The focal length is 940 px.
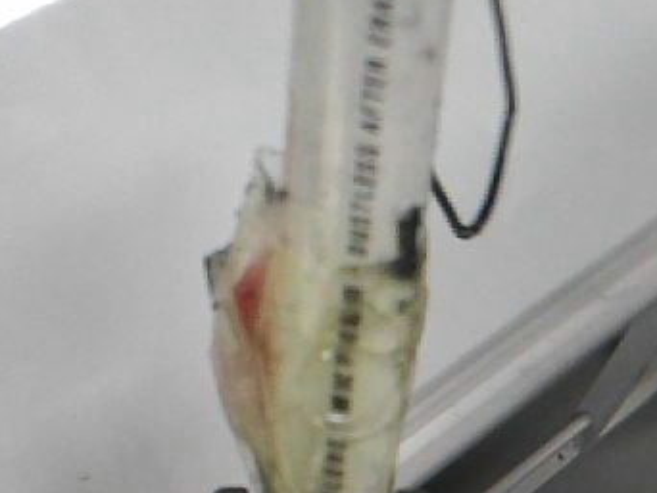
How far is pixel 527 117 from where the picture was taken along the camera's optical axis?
20.8cm

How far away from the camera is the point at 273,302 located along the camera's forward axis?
9.0 centimetres

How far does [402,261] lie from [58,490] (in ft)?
0.33

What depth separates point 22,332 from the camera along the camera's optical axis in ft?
0.51

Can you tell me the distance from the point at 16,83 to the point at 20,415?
0.05 m

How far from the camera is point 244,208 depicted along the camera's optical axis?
93 millimetres

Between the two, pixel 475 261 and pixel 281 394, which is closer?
pixel 281 394

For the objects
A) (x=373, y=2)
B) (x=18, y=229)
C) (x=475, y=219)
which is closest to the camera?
(x=373, y=2)

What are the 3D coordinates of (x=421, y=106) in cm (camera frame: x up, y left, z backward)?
(1.2, -0.8, -8.3)

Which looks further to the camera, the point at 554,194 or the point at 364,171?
the point at 554,194

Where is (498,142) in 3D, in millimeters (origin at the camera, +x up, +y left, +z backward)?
(22, -36, -205)

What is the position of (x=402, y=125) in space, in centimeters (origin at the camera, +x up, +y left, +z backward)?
(1.1, -0.6, -8.3)

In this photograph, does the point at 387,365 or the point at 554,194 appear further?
the point at 554,194

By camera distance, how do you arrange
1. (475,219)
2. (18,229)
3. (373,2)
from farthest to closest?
(475,219), (18,229), (373,2)

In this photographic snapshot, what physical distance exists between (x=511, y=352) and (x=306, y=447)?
132 millimetres

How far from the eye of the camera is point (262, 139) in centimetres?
17.3

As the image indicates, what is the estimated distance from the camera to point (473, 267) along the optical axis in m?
0.21

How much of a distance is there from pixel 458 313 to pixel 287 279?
0.12 metres

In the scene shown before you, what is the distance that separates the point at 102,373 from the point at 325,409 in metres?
0.08

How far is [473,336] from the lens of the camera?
212 mm

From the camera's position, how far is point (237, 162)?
17.1 cm

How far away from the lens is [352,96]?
0.269 ft

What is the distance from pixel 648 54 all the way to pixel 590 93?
0.02 metres
